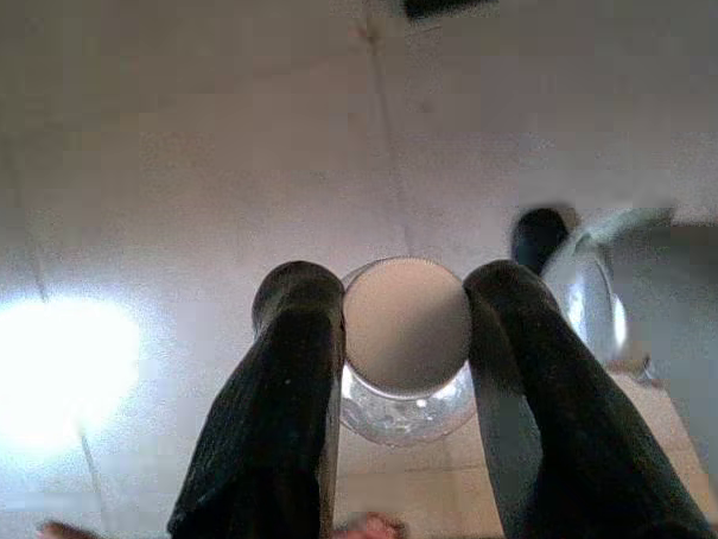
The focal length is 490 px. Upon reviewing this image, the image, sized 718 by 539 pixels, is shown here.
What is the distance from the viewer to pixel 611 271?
0.809 ft

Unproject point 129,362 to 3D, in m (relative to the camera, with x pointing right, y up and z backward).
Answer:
(-0.328, -0.133, -0.702)

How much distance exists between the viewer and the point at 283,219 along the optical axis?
628 mm

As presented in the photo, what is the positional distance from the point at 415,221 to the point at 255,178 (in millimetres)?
214

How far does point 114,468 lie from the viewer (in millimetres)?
731

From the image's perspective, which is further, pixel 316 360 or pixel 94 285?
pixel 94 285

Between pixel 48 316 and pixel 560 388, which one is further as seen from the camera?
pixel 48 316

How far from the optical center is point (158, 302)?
682mm

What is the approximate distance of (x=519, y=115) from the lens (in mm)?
567

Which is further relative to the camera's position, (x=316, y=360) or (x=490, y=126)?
(x=490, y=126)

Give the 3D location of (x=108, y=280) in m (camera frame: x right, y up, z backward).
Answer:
(-0.356, -0.016, -0.696)

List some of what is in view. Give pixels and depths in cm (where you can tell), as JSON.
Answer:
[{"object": "clear glass jar", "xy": [407, 347]}, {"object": "pale tiled floor", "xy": [201, 134], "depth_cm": 64.0}]

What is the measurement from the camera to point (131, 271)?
2.251 feet

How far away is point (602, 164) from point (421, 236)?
8.98 inches

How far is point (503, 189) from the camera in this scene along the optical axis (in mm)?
581

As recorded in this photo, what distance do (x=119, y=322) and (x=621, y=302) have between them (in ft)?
2.17

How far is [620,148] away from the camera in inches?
21.86

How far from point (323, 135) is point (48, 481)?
0.68 meters
